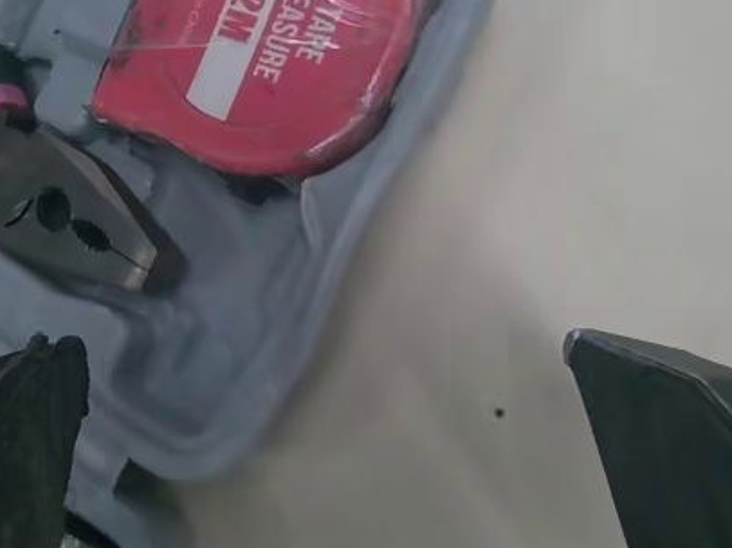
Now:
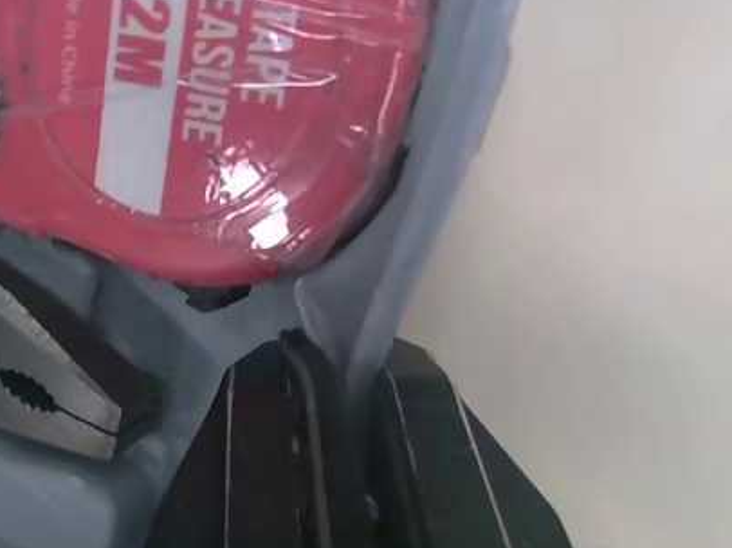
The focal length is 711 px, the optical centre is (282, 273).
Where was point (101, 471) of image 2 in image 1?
[125, 311]
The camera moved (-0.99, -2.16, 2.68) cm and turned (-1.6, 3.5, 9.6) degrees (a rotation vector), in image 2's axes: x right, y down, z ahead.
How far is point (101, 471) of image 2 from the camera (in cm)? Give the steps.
In image 1: (125, 311)
Lens distortion: small
Corrected for the turn = (125, 311) rotated by (1.6, -3.5, -9.6) degrees = (86, 321)
Disparity in y = 321 - 471 = -150 px
Pixels from centre = 321 - 273 = 48 px
Depth = (focal length * move down - pixels from centre * move ahead) / disparity = (711 * (-2.16) - 48 * 2.68) / (-150) = (-1535.76 - 128.64) / (-150) = -1664.4 / (-150) = 11.1 cm
